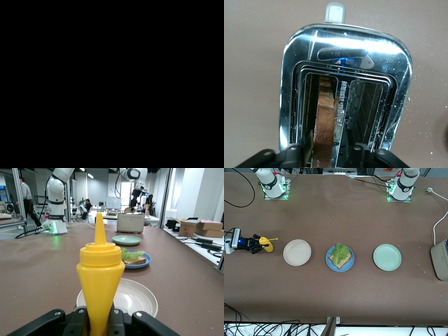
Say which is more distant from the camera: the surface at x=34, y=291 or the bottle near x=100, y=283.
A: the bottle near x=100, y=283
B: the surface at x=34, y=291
B
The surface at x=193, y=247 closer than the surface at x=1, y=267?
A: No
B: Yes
A
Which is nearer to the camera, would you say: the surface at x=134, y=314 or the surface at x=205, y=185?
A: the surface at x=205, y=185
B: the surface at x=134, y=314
B
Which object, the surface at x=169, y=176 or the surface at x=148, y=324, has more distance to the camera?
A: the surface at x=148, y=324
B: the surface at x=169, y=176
B
